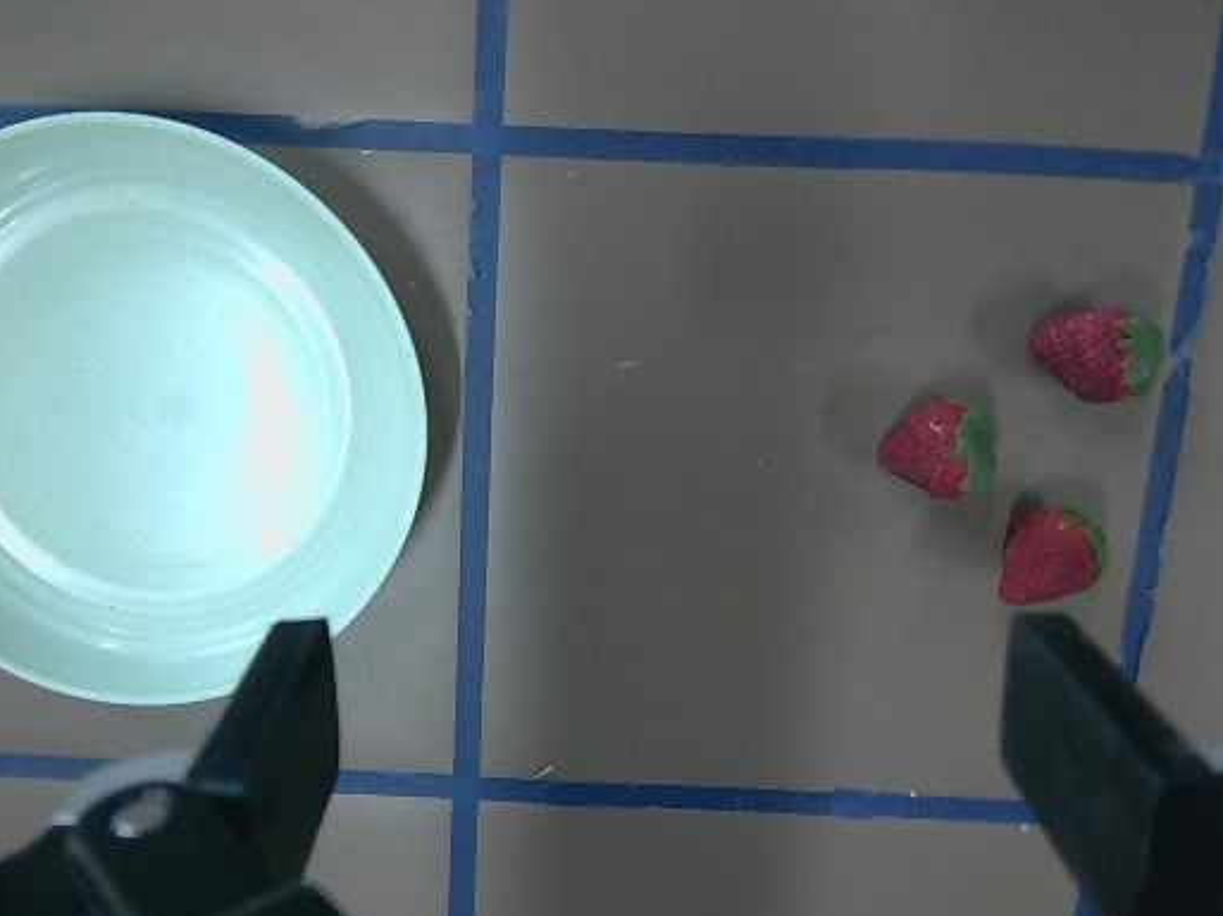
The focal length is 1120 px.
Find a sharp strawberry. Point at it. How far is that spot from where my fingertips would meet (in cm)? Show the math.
Where the fingertips would meet: pixel (666, 644), depth ≈ 15.9 cm
Sharp strawberry: pixel (1057, 549), depth ≈ 36.5 cm
Forward = object depth - fingertip depth = 36.5 - 15.9 = 20.6 cm
Right of the fingertips ≈ 14.3 cm
Down from the fingertips ≈ 1.9 cm
Total distance = sqrt(forward^2 + right^2 + down^2) = sqrt(20.6^2 + 14.3^2 + 1.9^2) = 25.1 cm
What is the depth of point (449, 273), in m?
0.376
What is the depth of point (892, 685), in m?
0.404
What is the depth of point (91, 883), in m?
0.091
